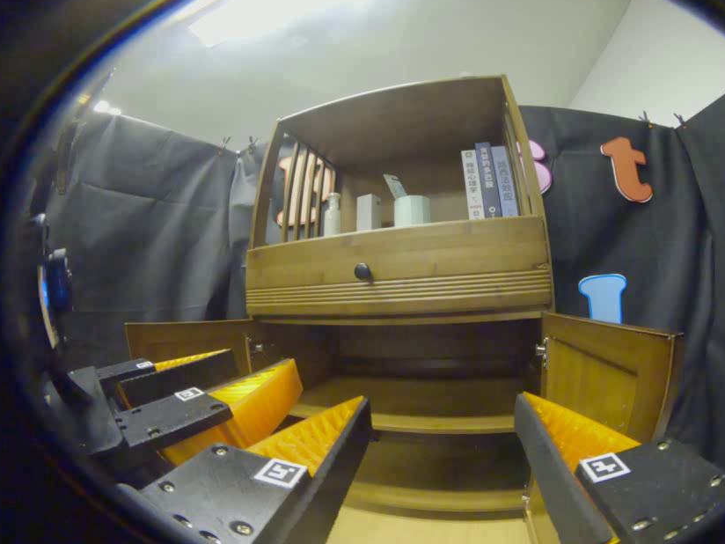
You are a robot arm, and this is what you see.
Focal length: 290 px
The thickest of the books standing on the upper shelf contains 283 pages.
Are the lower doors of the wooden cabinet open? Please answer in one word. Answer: Yes
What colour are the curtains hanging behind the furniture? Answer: The curtains are black.
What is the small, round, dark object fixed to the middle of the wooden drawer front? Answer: It is a drawer knob.
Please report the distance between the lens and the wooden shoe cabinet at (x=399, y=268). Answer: 16.0 inches
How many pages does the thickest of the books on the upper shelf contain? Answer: 283 pages
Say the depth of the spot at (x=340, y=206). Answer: 36.3 inches
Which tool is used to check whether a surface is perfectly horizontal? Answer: A spirit level
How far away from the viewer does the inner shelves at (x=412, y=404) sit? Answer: 19.6 inches
